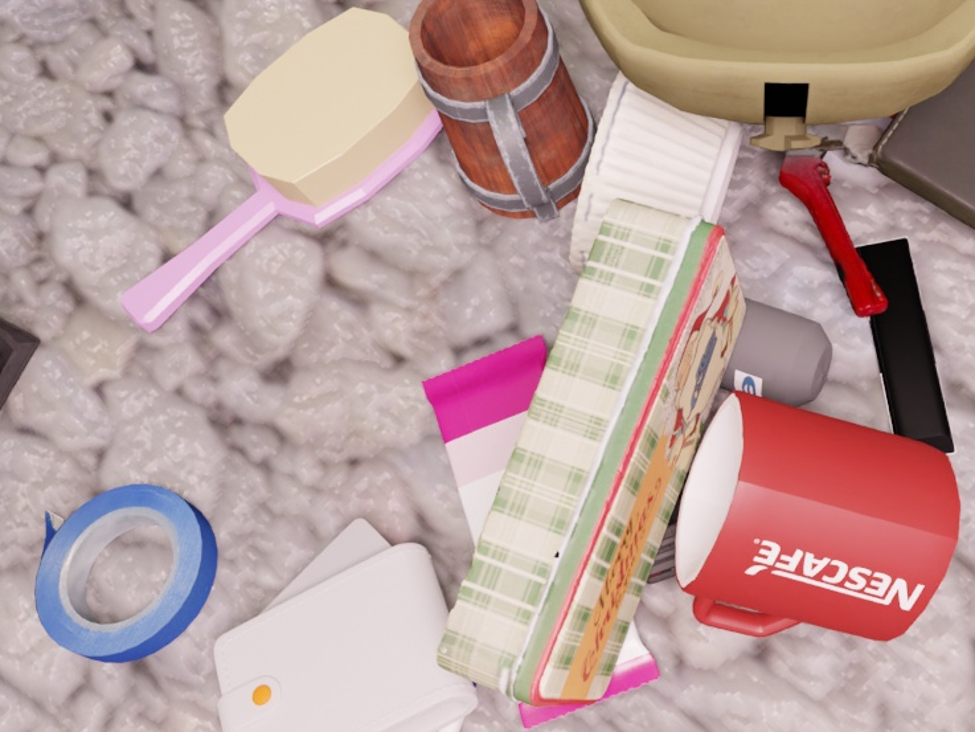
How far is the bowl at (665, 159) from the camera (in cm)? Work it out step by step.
Edge pixels: (633, 83), (577, 268)
Real size across the view ~ 9.7 cm
Size in pixels = sqrt((633 - 577)**2 + (268 - 83)**2) = 193 px
Focal length ~ 1210 px
Distance from the camera = focal length * real size / size in pixels = 1210 * 9.7 / 193 = 60.8 cm
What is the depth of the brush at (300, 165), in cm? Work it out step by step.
Edge pixels: (120, 302), (413, 53)
Real size across the view ~ 22.0 cm
Size in pixels = sqrt((413 - 120)**2 + (302 - 53)**2) = 385 px
Distance from the camera = focal length * real size / size in pixels = 1210 * 22.0 / 385 = 69.1 cm
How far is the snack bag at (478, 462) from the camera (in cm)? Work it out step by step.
Edge pixels: (485, 355), (604, 699)
Real size across the view ~ 18.1 cm
Size in pixels = sqrt((604 - 485)**2 + (699 - 355)**2) = 364 px
Distance from the camera = focal length * real size / size in pixels = 1210 * 18.1 / 364 = 60.2 cm
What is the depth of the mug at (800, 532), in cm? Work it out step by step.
Edge pixels: (677, 516), (960, 516)
Real size across the view ~ 12.4 cm
Size in pixels = 960 - 677 = 283 px
Distance from the camera = focal length * real size / size in pixels = 1210 * 12.4 / 283 = 53.0 cm
